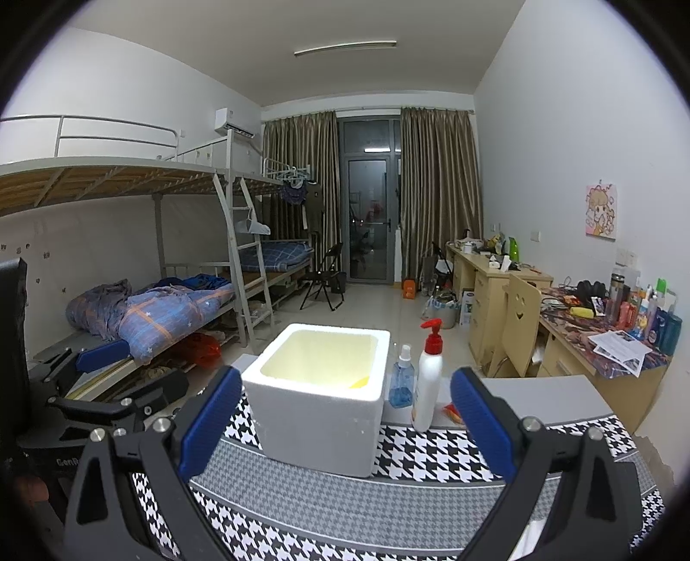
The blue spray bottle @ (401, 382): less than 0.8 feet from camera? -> no
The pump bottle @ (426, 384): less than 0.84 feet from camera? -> no
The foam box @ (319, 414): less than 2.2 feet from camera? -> yes
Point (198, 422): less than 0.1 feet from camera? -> no
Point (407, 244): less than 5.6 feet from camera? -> no
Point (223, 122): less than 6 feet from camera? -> no
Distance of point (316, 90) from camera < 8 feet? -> no
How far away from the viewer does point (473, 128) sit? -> Looks like 9.9 feet.
